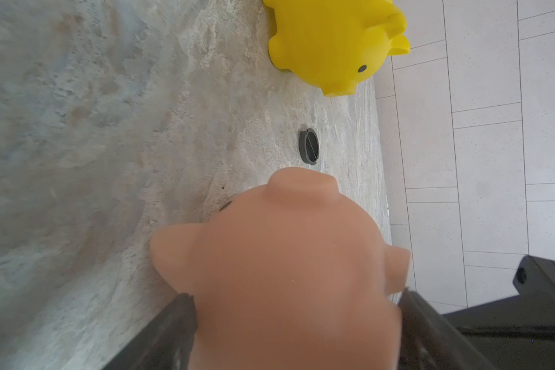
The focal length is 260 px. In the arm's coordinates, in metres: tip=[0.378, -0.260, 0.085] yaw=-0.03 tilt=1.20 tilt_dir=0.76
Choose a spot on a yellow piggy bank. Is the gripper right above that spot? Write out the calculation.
Yellow piggy bank: pixel (340, 21)
Going straight down, the gripper lands at: (167, 281)
Offset right in the image ≈ 0.070 m
Offset up in the image ≈ 0.164 m
Image right, in the arm's axes = (cos(yaw), sin(yaw)) = (cos(-0.03), sin(-0.03)) = (1.000, -0.030)
Image up, in the arm's axes = (-sin(yaw), cos(yaw)) = (0.030, 1.000)
Move = offset right × image right + offset up × image up = 0.070 × (1.000, -0.030) + 0.164 × (0.030, 1.000) = (0.075, 0.162) m
Target = tip + move = (0.378, -0.260) + (0.075, 0.162) = (0.453, -0.098) m
Length of the move = √(0.075² + 0.162²) = 0.179 m
Lined up (within 0.02 m)? 0.179 ≥ 0.02, so no
